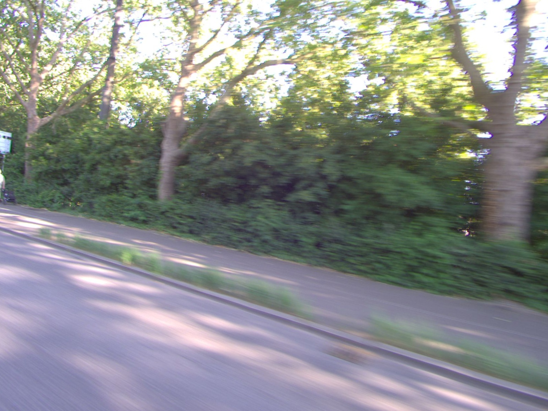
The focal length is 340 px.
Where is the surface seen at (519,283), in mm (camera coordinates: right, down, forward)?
(5146, 1582, 7277)

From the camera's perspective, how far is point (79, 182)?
1585 centimetres

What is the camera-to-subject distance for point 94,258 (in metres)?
7.33

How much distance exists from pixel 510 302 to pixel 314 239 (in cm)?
469

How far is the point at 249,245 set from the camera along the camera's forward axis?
10.6 meters

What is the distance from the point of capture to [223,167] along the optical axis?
12.3 meters

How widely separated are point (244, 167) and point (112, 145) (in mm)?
6898

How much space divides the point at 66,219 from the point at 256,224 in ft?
27.6

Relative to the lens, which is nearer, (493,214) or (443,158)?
(493,214)

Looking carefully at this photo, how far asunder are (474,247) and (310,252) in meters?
3.95

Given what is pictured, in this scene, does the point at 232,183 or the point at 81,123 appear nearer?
the point at 232,183

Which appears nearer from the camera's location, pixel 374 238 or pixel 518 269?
pixel 518 269

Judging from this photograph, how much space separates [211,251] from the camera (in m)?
9.72

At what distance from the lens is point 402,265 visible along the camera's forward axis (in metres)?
8.13

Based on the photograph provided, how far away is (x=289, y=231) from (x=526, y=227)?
5666 mm

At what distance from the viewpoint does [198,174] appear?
11.4 m

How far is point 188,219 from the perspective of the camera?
1180 cm

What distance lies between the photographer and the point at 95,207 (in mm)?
13514

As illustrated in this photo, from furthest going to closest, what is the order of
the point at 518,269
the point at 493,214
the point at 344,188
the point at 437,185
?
the point at 344,188 > the point at 437,185 > the point at 493,214 > the point at 518,269

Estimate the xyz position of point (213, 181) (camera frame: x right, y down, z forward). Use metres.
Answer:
(-2.09, -0.80, 11.52)

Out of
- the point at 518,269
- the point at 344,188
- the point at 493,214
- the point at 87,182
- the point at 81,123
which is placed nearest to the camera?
the point at 518,269

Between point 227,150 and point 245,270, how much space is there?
5434 millimetres

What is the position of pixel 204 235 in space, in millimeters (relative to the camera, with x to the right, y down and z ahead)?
(-2376, 985, 11364)
